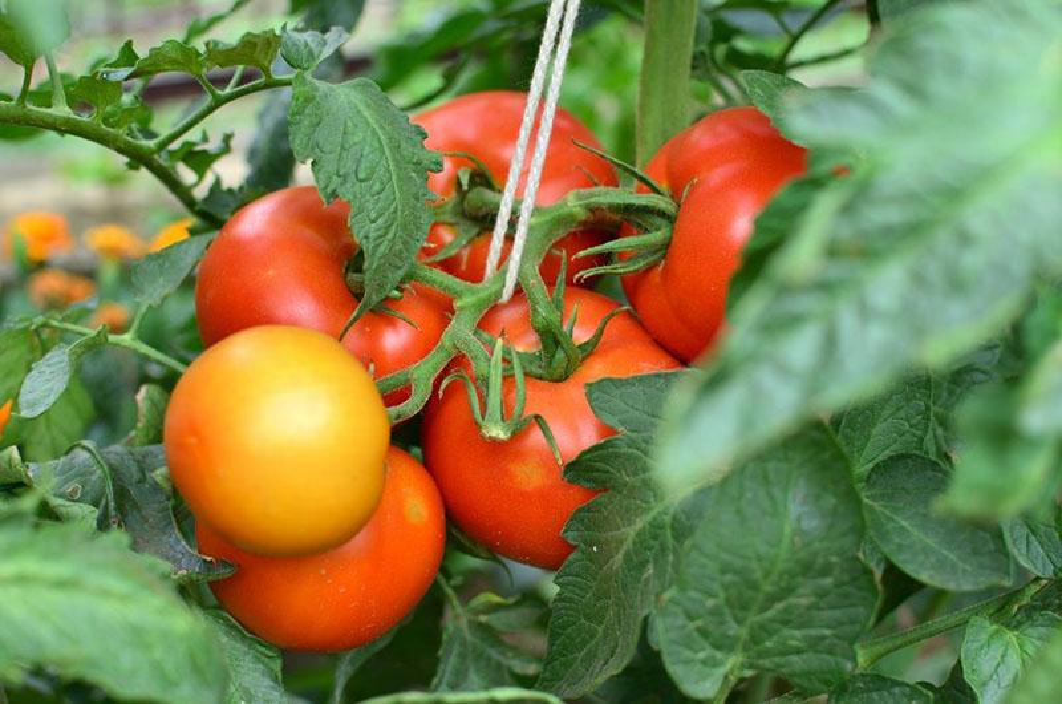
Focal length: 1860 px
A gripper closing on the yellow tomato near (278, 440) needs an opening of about 62 millimetres.
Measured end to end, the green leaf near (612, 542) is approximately 94 millimetres.
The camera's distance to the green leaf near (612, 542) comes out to 538 millimetres.
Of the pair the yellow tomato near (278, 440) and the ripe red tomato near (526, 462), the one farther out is the ripe red tomato.
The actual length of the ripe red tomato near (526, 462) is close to 84 millimetres.
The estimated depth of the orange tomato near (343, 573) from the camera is 542 millimetres.
